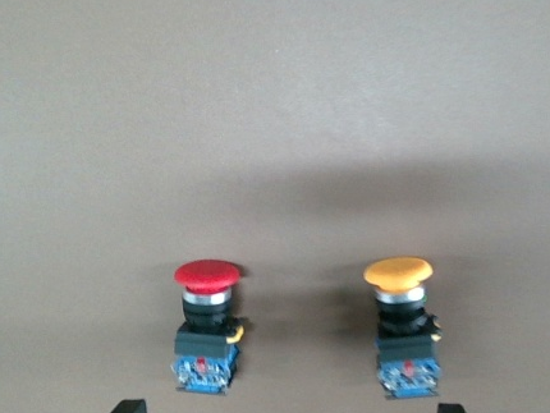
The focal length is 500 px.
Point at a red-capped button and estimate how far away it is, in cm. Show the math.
Pixel: (205, 278)
Opposite edges: (174, 277), (238, 277)
Apparent span = 238 - 174 = 64 px
True span: about 3.7 cm
Depth = focal length * true span / apparent span = 500 * 3.7 / 64 = 28.9 cm
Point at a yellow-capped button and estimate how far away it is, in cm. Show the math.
Pixel: (395, 275)
Opposite edges: (365, 278), (431, 271)
Apparent span = sqrt((431 - 365)^2 + (278 - 271)^2) = 66 px
True span: about 3.8 cm
Depth = focal length * true span / apparent span = 500 * 3.8 / 66 = 28.8 cm
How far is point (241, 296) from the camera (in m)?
0.32
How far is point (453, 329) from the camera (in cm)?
31.4
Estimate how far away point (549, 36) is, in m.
0.28
